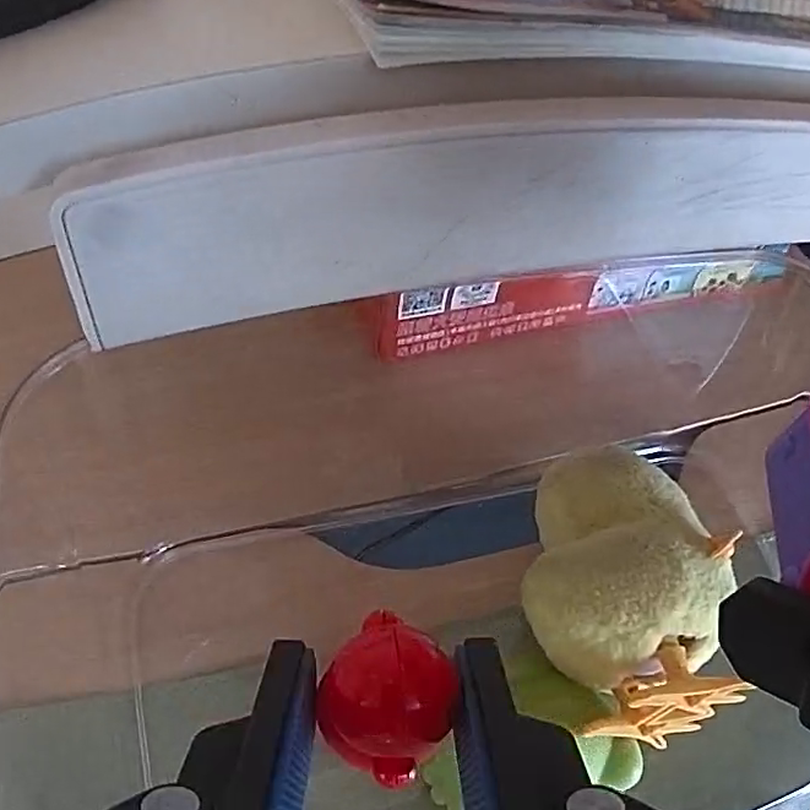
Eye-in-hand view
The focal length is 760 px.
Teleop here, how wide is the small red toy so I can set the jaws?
~0.020 m
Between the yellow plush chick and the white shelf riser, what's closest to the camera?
The white shelf riser
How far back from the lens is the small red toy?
~0.102 m
